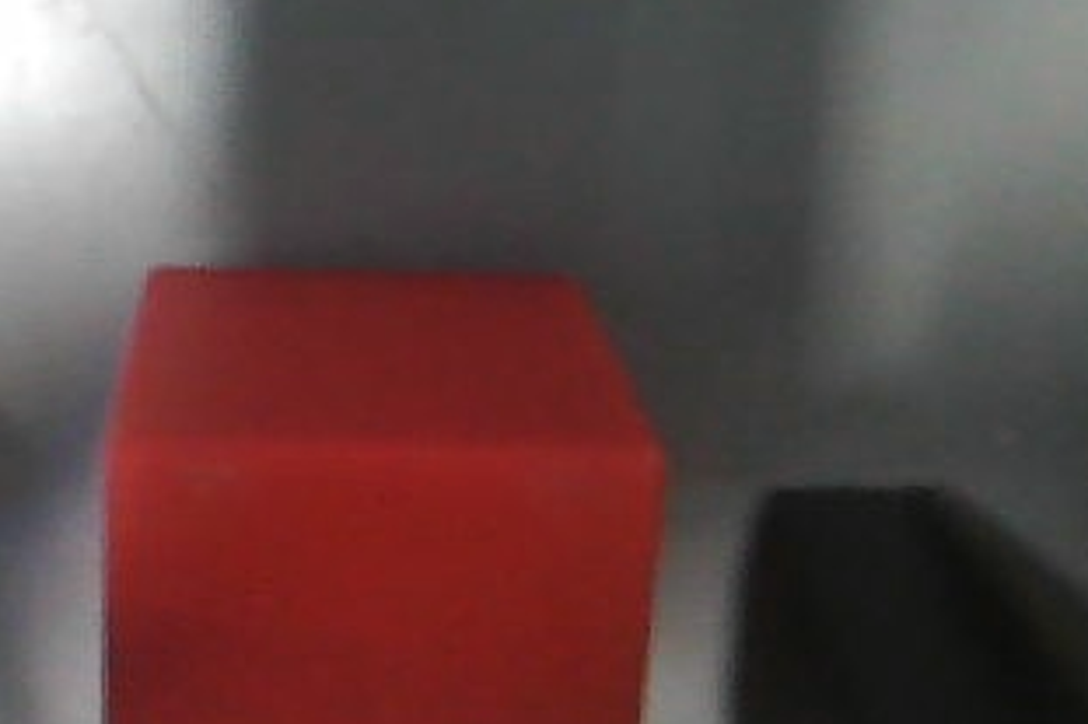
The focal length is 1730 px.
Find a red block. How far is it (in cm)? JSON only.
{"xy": [386, 484], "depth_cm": 10.7}
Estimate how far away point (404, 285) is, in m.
0.134
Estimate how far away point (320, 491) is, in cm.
10.7
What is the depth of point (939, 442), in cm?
14.0
